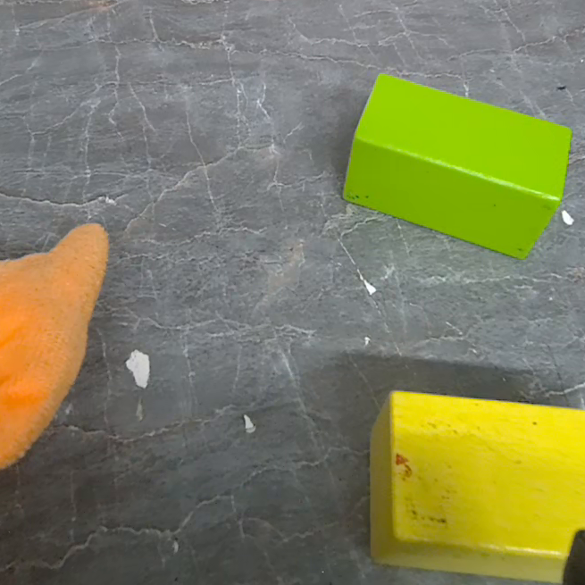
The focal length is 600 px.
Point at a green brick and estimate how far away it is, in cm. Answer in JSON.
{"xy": [455, 164], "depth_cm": 17.0}
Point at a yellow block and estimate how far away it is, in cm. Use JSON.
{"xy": [490, 477], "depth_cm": 12.5}
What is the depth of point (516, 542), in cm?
11.8
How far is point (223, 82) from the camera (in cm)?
22.7
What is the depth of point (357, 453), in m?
0.154
